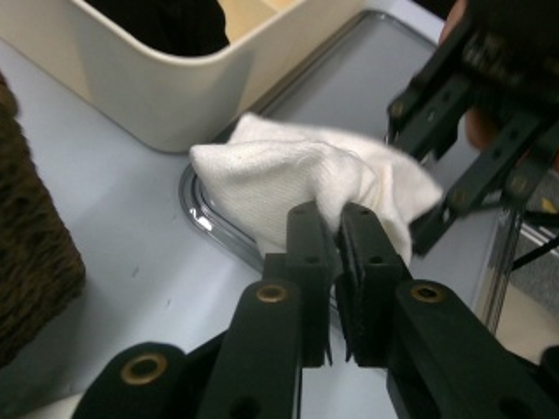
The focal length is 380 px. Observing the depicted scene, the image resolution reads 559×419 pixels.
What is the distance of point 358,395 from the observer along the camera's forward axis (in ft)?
0.611

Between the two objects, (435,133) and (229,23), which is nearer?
(435,133)

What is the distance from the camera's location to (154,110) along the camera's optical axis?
0.189 metres

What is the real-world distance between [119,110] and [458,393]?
20.7 centimetres

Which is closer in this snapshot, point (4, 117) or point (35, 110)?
point (4, 117)

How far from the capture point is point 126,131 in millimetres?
222

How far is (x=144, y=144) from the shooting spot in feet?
0.726

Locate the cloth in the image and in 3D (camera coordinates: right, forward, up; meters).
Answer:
(304, 175), at (0.007, 0.100, 0.009)

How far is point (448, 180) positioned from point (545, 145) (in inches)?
5.24

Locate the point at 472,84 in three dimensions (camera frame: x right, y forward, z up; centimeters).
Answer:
(9.2, 17.6, 5.9)

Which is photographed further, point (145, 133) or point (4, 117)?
point (145, 133)

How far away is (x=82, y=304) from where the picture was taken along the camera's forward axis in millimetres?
172

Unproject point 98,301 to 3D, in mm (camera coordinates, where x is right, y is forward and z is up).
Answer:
(-82, 175, -42)

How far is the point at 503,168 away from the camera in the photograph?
0.154 metres

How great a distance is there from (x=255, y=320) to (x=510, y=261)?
25.3 centimetres

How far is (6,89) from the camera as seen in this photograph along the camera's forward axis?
0.260 ft

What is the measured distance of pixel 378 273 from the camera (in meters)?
0.072
